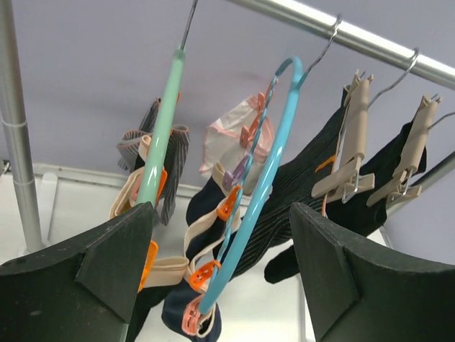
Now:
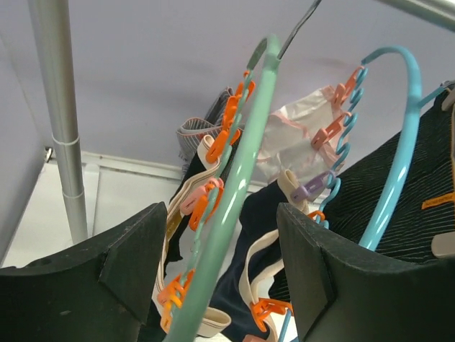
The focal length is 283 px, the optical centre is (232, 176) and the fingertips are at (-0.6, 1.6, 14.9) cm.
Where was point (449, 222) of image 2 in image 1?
[327, 172]
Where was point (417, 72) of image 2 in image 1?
[298, 69]
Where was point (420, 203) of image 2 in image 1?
[316, 169]
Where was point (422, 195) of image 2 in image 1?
[319, 164]
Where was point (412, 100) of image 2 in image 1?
[293, 84]
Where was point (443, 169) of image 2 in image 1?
[333, 143]
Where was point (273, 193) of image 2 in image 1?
[211, 187]
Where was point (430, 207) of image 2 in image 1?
[320, 169]
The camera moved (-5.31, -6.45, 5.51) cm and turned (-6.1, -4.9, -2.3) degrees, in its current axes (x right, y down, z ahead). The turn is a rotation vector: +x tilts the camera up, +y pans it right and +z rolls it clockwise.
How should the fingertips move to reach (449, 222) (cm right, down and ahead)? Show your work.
In image 1: (327, 172)
Lens distortion: small
With the camera's turn undone = (327, 172) rotated by (6.1, 4.9, 2.3) degrees = (356, 146)
Shift in x = 356 − 449 = -93 px
Pixels from centre = 356 − 232 = 124 px
Depth = (focal length × move right − pixels from centre × move ahead) ÷ shift = (283 × (-5.31) − 124 × 5.51) ÷ (-93) = (-1502.73 − 683.24) ÷ (-93) = -2185.97 ÷ (-93) = 23.5 cm
Right of the camera ≈ 18.3 cm
Down from the camera ≈ 3.9 cm
From the fingertips = (right, down, depth) − fingertips = (18.3, 3.9, 23.5) − (-0.6, 1.6, 14.9) = (18.9, 2.3, 8.6) cm
Between the fingers? no
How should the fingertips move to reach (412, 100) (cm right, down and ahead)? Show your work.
In image 1: (293, 84)
Lens distortion: small
With the camera's turn undone = (293, 84) rotated by (6.1, 4.9, 2.3) degrees = (327, 50)
Shift in x = 327 − 412 = -85 px
Pixels from centre = 327 − 232 = 95 px
Depth = (focal length × move right − pixels from centre × move ahead) ÷ shift = (283 × (-5.31) − 95 × 5.51) ÷ (-85) = (-1502.73 − 523.45) ÷ (-85) = -2026.18 ÷ (-85) = 23.8 cm
Right of the camera ≈ 15.4 cm
Down from the camera ≈ -6.5 cm
From the fingertips = (right, down, depth) − fingertips = (15.4, -6.5, 23.8) − (-0.6, 1.6, 14.9) = (16.0, -8.1, 8.9) cm
Between the fingers? no
